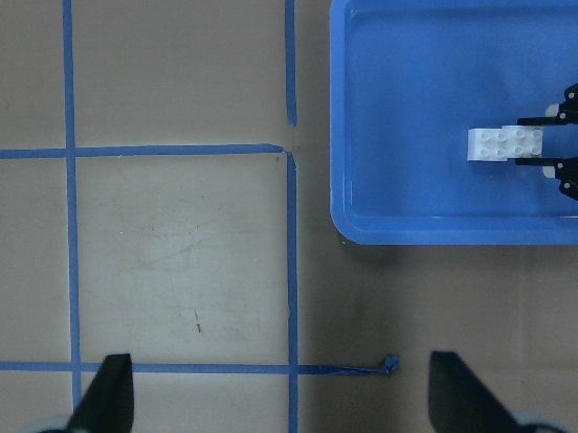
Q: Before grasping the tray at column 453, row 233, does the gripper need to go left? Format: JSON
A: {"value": false}
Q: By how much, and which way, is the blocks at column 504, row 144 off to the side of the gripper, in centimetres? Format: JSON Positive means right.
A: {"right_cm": 24.2}
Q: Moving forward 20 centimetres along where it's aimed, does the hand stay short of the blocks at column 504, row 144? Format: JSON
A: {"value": true}
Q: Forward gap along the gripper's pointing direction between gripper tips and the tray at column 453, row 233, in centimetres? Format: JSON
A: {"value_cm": 31.8}
